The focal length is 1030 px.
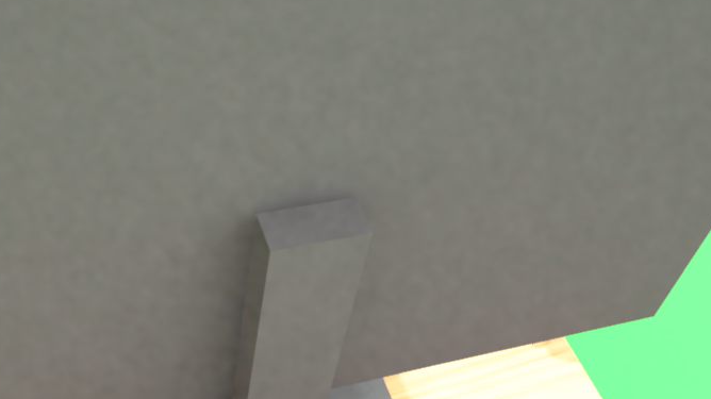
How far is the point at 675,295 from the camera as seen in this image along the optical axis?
78.17 inches

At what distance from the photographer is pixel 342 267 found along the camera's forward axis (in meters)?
0.54

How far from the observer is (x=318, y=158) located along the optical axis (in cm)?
50.9

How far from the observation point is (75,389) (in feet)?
1.94

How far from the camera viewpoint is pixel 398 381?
0.80 meters

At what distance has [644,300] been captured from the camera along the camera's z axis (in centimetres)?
76.0

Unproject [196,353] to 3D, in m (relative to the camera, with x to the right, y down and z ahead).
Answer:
(-0.095, 0.092, 0.606)

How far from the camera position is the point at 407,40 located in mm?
469

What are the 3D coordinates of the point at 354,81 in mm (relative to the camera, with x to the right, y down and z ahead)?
(0, -55, 477)

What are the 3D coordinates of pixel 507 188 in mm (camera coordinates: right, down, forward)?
(86, -6, 587)

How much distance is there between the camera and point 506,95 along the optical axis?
1.717ft

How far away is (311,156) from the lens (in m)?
0.51
